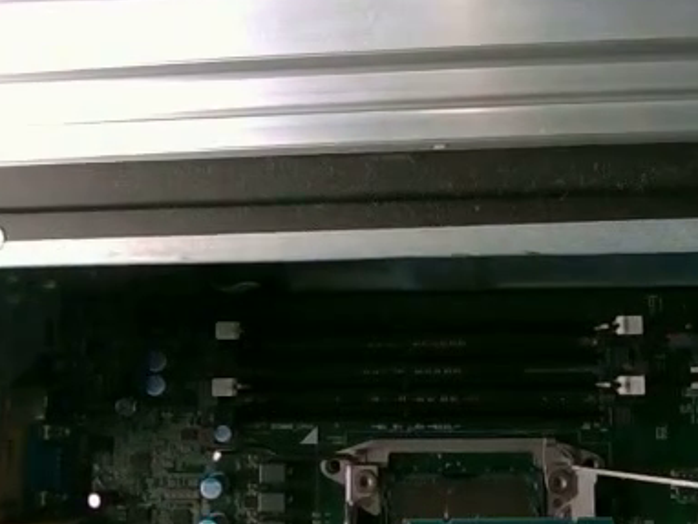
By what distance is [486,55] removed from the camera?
0.986ft

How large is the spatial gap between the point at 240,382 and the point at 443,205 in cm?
17.0

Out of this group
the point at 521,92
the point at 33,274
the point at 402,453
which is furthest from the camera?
the point at 521,92

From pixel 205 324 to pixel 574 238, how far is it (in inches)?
7.52

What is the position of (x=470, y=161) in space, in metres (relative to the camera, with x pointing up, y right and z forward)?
(0.017, 0.021, 0.123)

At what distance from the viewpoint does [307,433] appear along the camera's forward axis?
27.1cm

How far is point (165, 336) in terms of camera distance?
28.7cm

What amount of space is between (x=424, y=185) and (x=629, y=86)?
0.202m

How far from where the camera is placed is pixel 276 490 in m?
0.265

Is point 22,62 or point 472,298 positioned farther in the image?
point 22,62

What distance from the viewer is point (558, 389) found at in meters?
0.255

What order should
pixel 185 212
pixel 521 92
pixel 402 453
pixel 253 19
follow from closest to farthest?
pixel 185 212 → pixel 402 453 → pixel 521 92 → pixel 253 19

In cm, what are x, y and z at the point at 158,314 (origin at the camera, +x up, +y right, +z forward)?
(-2.1, -7.3, 28.9)

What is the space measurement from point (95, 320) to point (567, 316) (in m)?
0.181

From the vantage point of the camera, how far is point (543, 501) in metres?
0.248

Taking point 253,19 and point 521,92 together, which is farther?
point 253,19

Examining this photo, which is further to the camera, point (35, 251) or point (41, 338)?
point (41, 338)

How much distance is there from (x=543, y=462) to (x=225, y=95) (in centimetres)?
19.8

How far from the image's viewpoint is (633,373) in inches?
9.66

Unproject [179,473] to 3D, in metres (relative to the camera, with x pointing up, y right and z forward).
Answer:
(-0.080, -0.063, 0.278)

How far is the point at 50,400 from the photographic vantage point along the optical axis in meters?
0.283

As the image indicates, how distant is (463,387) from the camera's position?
262 millimetres

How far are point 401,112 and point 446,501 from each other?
15.6cm
